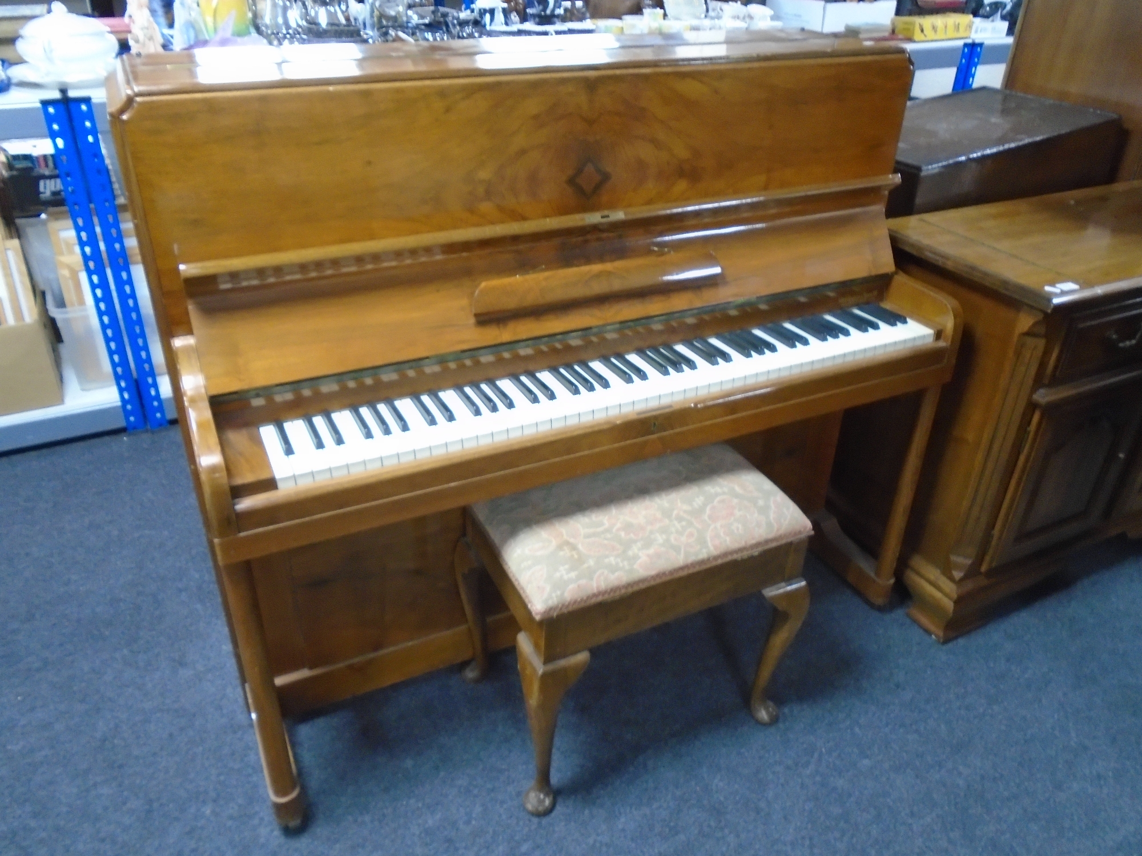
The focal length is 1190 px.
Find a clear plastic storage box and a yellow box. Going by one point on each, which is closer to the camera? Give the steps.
Clear plastic storage box: pixel (91, 338), depth ≈ 287.3 cm
Yellow box: pixel (933, 26), depth ≈ 334.5 cm
Comparison: 287.3 < 334.5
Answer: clear plastic storage box
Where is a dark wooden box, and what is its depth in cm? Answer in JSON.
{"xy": [1000, 149], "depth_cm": 230.8}
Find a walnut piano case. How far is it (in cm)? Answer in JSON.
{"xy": [491, 290], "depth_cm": 180.7}
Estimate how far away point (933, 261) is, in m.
2.11
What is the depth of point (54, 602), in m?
2.36
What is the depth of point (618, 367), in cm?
187.3
